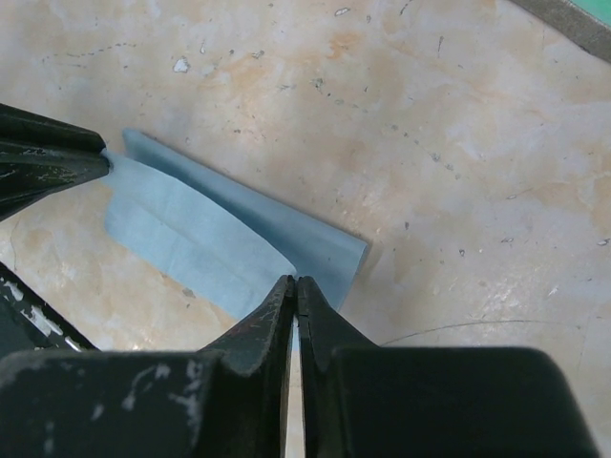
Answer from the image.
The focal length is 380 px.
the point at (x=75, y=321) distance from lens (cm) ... 22.1
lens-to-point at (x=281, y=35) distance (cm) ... 17.4
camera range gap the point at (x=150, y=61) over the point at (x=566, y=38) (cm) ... 5.7
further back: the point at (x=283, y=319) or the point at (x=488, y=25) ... point at (x=488, y=25)
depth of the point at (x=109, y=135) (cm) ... 20.7
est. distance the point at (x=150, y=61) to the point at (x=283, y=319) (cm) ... 16.8
